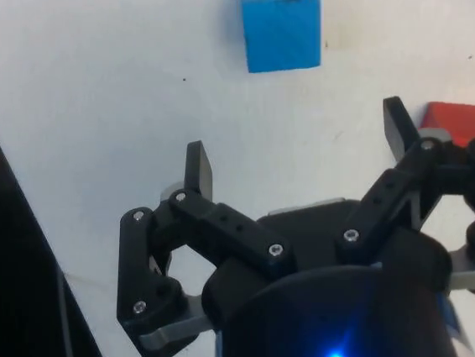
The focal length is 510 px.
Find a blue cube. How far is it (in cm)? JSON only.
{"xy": [281, 22], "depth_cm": 32.2}
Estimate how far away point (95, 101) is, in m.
0.431
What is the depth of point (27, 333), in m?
1.220
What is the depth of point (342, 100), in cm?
41.4
